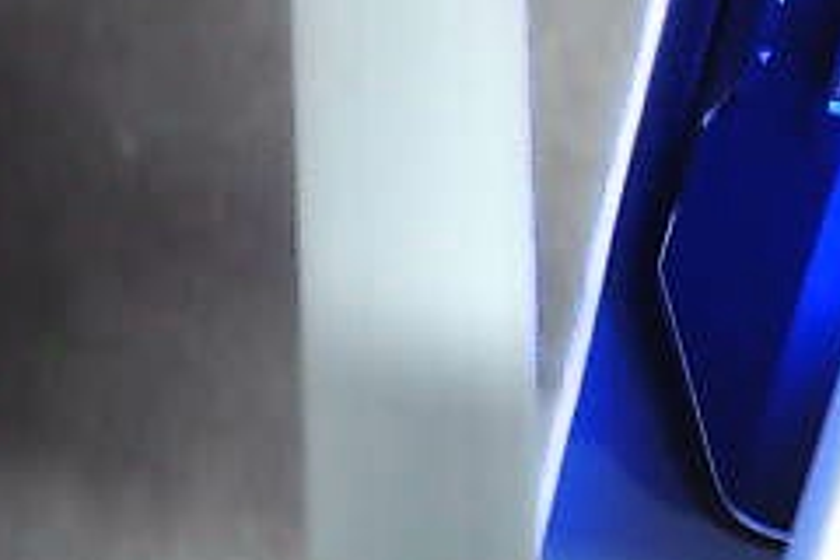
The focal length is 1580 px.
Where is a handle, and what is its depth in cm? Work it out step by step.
Pixel: (414, 281)
Edge pixels: (302, 286), (533, 280)
Size in pixels = sqrt((533 - 302)^2 + (286 - 280)^2) = 231 px
Physical size ≈ 1.7 cm
Distance from the camera = focal length * physical size / size in pixels = 1580 * 1.7 / 231 = 11.6 cm
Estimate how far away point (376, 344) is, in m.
0.114
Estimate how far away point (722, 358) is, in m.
0.974
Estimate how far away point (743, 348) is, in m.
0.964
